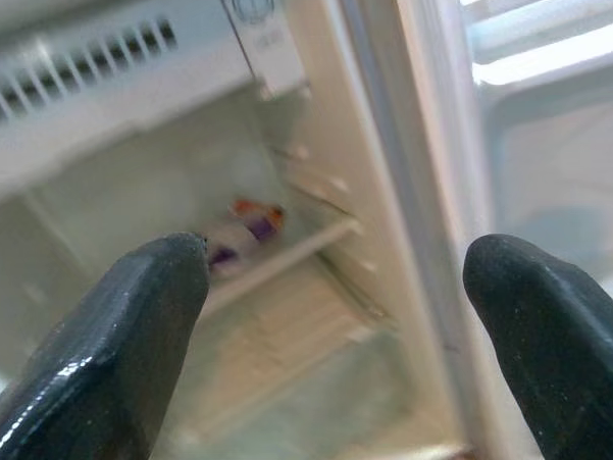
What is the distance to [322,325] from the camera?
63.1 cm

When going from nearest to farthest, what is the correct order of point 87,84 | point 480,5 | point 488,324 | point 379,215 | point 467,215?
point 488,324
point 480,5
point 467,215
point 87,84
point 379,215

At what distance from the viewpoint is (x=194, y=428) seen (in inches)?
22.36

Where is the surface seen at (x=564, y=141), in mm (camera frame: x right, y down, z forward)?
(202, -69, 321)

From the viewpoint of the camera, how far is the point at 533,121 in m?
0.314

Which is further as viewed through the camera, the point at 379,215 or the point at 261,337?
the point at 261,337

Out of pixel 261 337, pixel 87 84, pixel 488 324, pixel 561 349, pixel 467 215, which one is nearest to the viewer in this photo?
pixel 561 349

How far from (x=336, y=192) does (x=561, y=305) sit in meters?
0.487

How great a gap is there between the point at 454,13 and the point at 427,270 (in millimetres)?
307

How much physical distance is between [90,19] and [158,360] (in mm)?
366

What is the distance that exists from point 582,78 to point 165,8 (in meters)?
0.342

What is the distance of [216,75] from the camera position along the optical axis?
0.410 meters

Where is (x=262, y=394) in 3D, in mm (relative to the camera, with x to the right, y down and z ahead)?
(-61, 229, 578)

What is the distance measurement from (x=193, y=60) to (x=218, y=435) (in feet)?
1.544

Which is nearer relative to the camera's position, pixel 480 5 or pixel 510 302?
pixel 510 302

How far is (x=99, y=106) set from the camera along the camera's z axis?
38.2 cm

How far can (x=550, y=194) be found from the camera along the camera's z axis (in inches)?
13.79

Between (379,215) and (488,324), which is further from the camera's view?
(379,215)

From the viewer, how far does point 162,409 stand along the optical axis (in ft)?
0.261

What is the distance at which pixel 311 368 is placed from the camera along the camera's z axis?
1.946 feet

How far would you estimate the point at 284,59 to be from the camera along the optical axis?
428 mm

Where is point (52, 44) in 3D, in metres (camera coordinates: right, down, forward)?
(-0.210, -0.153, 0.346)

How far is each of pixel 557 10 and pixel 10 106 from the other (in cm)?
41.7
